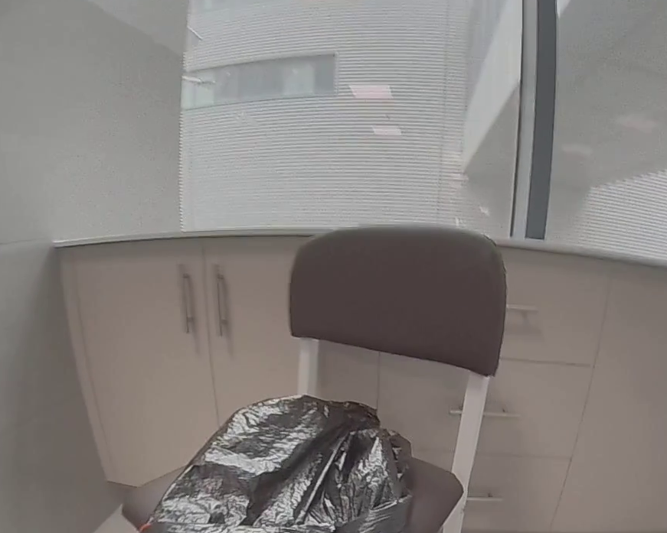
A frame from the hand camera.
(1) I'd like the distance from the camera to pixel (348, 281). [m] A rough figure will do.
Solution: ~0.65 m
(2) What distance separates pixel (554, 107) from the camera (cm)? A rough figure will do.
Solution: ~104 cm
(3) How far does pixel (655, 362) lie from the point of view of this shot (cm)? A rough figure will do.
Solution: ~64 cm
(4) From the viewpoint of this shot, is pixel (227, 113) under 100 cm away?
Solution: no
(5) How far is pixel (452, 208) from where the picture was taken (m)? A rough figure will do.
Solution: ~1.18 m
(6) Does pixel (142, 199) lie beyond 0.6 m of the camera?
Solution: yes
